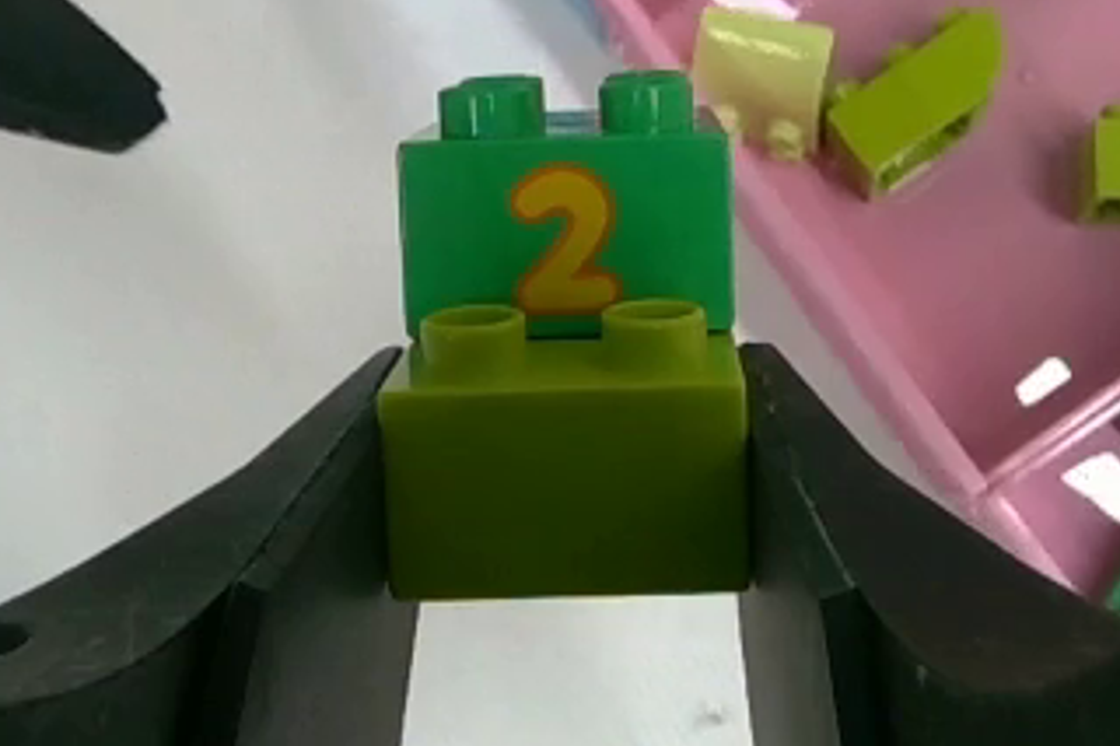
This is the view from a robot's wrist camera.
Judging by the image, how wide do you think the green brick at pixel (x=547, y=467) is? About 3.1 cm
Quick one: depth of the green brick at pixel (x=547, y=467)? About 12.0 cm
